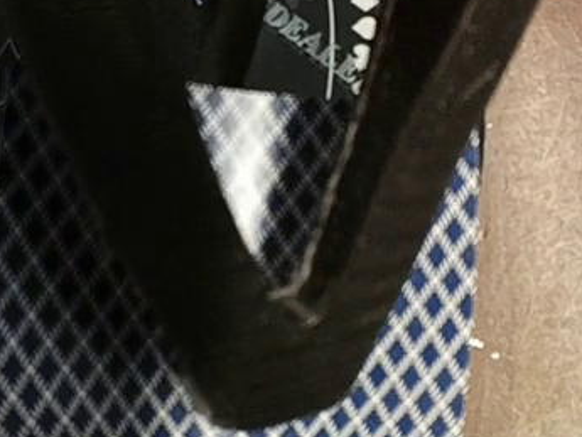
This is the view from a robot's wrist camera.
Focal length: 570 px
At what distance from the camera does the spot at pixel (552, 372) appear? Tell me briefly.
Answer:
In this image, the depth of the spot at pixel (552, 372) is roughly 15.7 cm.
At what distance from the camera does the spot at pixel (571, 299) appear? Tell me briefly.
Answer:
In this image, the depth of the spot at pixel (571, 299) is roughly 16.2 cm.
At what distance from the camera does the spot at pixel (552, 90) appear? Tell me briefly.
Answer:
In this image, the depth of the spot at pixel (552, 90) is roughly 17.6 cm.
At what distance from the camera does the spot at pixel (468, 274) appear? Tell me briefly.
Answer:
In this image, the depth of the spot at pixel (468, 274) is roughly 6.9 cm.
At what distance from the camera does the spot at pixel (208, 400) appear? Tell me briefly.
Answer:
In this image, the depth of the spot at pixel (208, 400) is roughly 5.4 cm.
